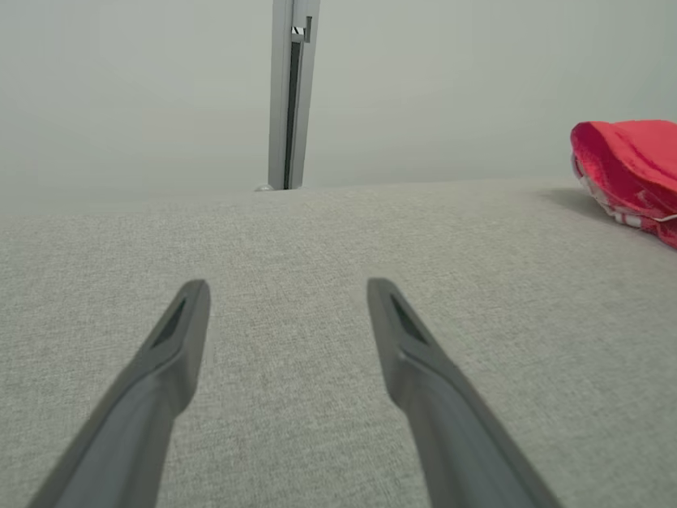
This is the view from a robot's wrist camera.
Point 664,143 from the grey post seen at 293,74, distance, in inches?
19.0
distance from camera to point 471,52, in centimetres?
69.0
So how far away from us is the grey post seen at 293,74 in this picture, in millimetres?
633
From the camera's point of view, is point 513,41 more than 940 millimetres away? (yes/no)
no
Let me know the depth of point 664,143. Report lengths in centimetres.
38.9
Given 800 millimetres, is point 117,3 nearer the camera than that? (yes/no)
yes
